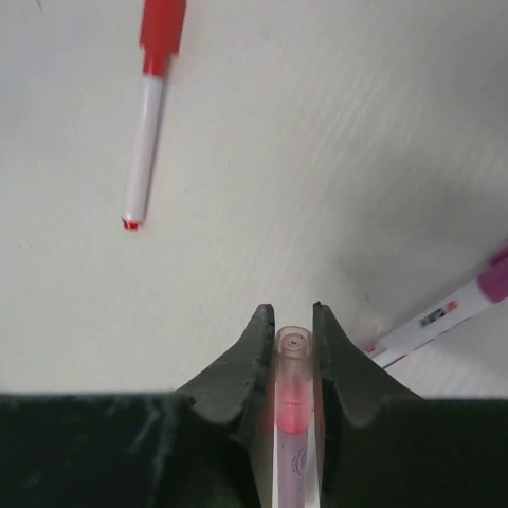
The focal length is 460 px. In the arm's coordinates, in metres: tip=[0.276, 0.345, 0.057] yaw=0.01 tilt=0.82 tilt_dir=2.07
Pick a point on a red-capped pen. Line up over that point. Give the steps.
Red-capped pen: pixel (161, 47)
Where the gripper would land: (342, 287)
Gap right in the image ≈ -0.076 m
Gap up in the image ≈ 0.097 m
Image right, in the arm's axes = (cos(yaw), sin(yaw)) = (cos(0.01), sin(0.01)) = (1.000, 0.010)
Image up, in the arm's axes = (-sin(yaw), cos(yaw)) = (-0.010, 1.000)
Move = gap right × image right + gap up × image up = -0.076 × (1.000, 0.010) + 0.097 × (-0.010, 1.000) = (-0.077, 0.096) m
New position = tip + move = (0.276, 0.345) + (-0.077, 0.096) = (0.199, 0.441) m
Distance to move = √((-0.077)² + 0.096²) = 0.123 m
Lined up before moving (within 0.02 m)? 0.123 ≥ 0.02, so no
